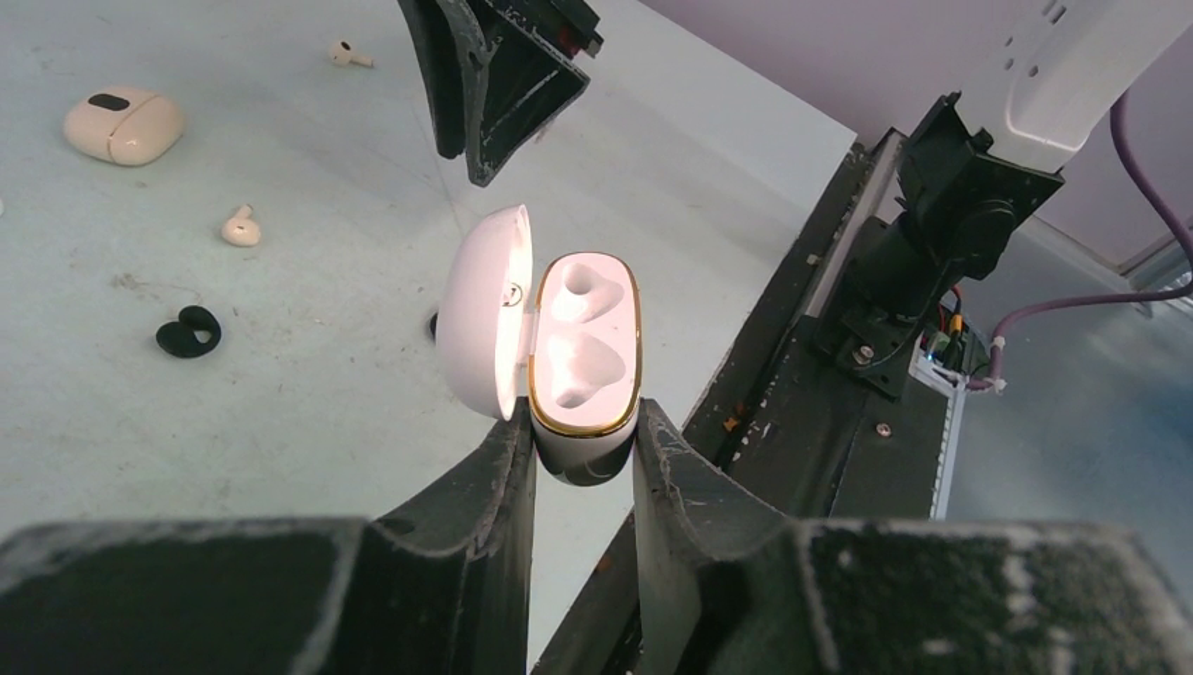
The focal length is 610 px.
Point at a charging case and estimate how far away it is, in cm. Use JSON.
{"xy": [569, 338], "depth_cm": 12.6}
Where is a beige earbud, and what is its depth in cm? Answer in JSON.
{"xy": [341, 52], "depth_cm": 44.2}
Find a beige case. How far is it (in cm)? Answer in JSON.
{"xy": [125, 123], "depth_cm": 32.5}
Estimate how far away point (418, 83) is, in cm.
46.5
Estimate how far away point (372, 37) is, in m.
0.483
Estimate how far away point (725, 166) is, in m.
0.531
